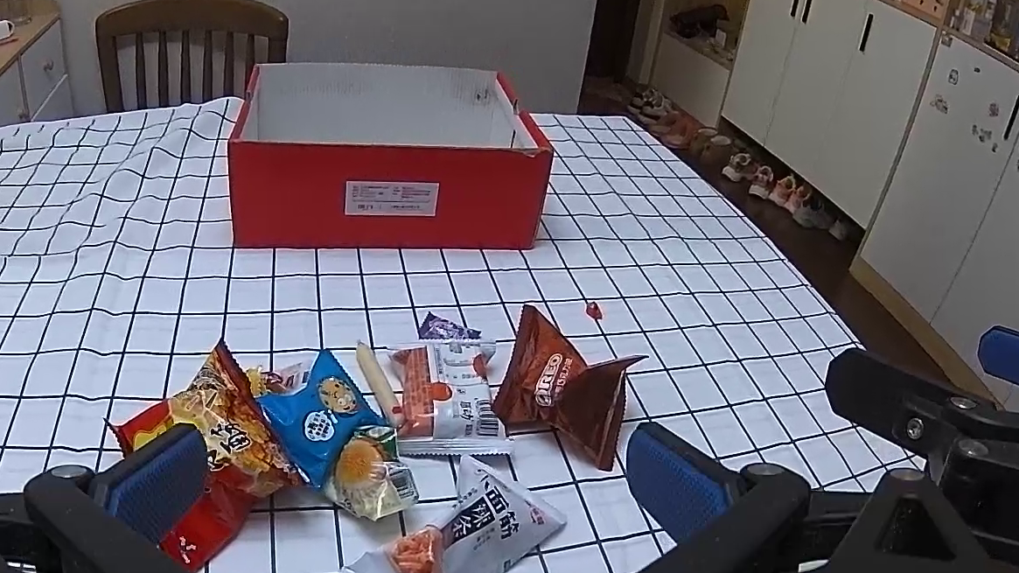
From the camera's view, the brown foil packet near (548, 386) is not on which side of the blue cookie packet near (316, 422): left or right? Return JSON.
Answer:
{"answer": "left"}
Suppose the brown foil packet near (548, 386) leans over sideways onto the blue cookie packet near (316, 422). Which side of the brown foil packet near (548, 386) should be propped, right or left, camera's view? Return JSON.
Answer:
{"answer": "left"}
Would the red box near (345, 157) have to move leftward in the picture to reach its centre? Return JSON.
Answer:
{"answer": "no"}
